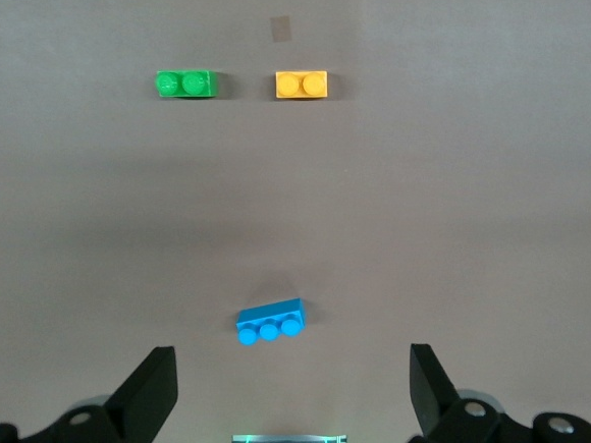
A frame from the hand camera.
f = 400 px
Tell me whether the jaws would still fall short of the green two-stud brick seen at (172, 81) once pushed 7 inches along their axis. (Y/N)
Y.
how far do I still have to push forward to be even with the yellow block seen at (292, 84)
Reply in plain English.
About 12.9 inches along the axis.
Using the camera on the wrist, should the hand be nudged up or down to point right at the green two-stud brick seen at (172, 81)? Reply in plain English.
That's a move up.
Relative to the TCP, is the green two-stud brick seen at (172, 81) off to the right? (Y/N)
N.
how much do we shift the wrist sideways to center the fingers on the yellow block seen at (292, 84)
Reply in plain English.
About 0.9 inches to the left.
